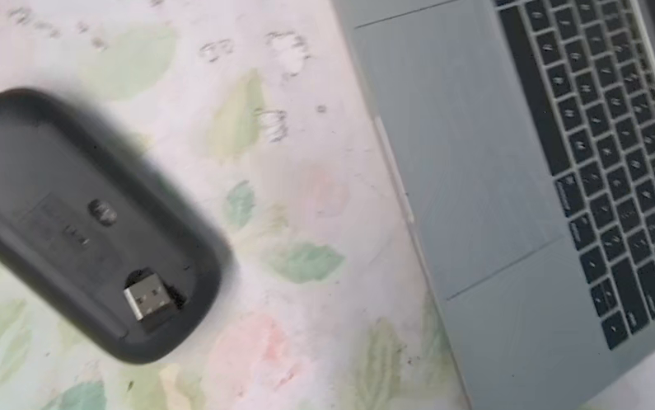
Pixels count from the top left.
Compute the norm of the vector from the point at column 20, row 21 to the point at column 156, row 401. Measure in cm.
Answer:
Close to 15.9 cm.
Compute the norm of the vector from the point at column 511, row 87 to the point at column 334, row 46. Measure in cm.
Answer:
Close to 10.4 cm.
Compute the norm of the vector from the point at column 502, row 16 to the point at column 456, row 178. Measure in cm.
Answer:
Close to 9.4 cm.
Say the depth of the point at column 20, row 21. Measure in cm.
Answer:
Close to 23.7 cm.
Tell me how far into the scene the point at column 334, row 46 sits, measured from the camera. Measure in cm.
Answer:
Depth: 28.1 cm.
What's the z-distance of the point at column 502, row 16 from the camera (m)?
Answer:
Somewhere near 0.304 m.
